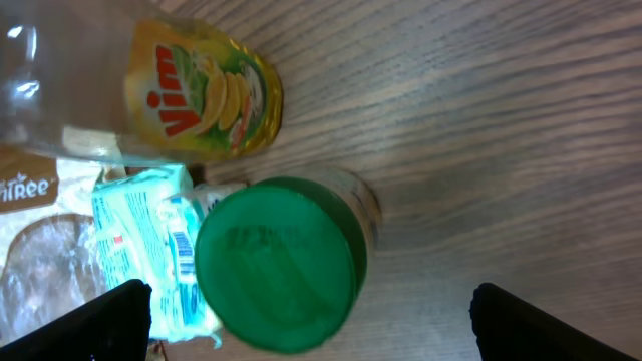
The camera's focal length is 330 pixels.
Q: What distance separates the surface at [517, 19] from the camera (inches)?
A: 6.3
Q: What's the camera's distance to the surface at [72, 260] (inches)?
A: 9.1
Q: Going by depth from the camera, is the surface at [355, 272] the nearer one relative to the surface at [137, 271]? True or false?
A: True
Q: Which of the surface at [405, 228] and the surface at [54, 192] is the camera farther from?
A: surface at [54, 192]
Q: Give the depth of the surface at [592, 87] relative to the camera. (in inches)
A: 6.1
